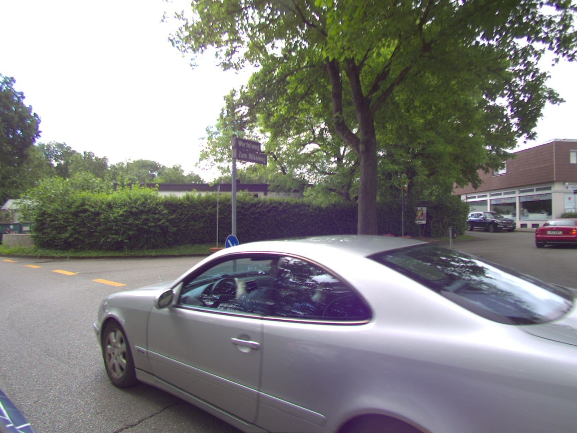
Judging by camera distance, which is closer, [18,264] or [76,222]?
[18,264]

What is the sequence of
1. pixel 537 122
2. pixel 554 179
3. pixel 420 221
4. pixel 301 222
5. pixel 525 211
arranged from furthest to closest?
pixel 525 211 > pixel 554 179 > pixel 420 221 > pixel 301 222 > pixel 537 122

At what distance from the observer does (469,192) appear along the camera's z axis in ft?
132

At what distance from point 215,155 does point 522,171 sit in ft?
90.0

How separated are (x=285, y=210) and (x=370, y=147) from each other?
9.80 meters

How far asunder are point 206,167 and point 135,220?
11.7m

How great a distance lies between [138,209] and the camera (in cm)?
1578

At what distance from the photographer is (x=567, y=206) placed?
29.8 meters

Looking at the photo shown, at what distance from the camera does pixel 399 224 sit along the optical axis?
2172 centimetres

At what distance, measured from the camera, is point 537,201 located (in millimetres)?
38391

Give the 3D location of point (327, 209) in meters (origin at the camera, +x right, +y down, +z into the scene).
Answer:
(2.17, -0.36, 19.87)

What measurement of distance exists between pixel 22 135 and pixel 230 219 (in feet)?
112

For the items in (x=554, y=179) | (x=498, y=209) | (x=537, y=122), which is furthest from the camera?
(x=498, y=209)

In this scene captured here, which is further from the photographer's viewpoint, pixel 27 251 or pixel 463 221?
pixel 463 221

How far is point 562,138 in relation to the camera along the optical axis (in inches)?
1160

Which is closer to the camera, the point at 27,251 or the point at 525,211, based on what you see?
the point at 27,251

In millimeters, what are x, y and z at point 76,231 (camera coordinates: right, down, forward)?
(-9481, 638, 15872)

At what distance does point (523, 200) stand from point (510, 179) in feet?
7.29

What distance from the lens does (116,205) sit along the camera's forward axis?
52.6ft

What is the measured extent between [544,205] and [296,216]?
108 ft

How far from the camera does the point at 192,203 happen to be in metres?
17.0

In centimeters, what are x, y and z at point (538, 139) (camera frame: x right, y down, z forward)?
(756, -228, 1111)

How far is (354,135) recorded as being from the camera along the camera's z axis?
10.2 metres
